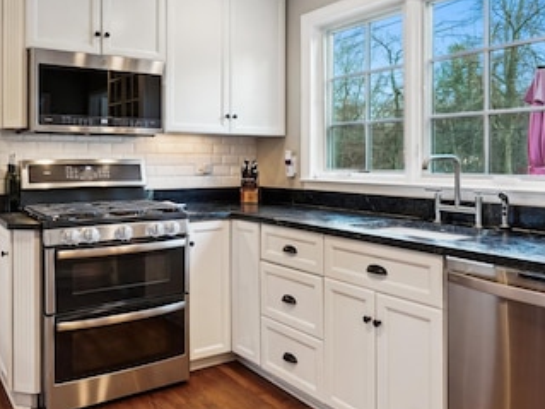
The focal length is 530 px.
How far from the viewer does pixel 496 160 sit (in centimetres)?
269

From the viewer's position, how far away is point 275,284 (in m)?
2.85

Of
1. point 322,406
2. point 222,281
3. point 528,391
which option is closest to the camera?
point 528,391

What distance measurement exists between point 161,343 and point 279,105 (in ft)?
5.98

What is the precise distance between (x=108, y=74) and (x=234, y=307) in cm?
156

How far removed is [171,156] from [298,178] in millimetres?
886

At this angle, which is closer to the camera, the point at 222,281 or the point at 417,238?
the point at 417,238

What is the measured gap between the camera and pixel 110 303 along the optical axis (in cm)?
265

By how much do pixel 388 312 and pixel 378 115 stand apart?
141cm

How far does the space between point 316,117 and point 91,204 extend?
5.22 ft

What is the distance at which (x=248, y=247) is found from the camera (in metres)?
3.03

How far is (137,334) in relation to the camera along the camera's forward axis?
2737 mm

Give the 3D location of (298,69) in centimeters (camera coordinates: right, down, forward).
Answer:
(17, -94, 366)

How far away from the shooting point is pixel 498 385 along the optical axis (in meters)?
1.90

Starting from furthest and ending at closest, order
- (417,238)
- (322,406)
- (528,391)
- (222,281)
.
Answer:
1. (222,281)
2. (322,406)
3. (417,238)
4. (528,391)

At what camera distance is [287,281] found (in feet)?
9.07

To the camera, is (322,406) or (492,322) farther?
(322,406)

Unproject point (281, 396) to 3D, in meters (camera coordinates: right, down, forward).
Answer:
(0.03, 0.99, 2.87)

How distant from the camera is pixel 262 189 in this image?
394 centimetres

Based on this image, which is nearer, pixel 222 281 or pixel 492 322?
pixel 492 322

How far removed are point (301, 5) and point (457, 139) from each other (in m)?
1.47

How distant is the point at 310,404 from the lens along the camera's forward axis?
2.75 metres

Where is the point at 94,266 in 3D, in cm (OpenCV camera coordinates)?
(-89, 30, 259)
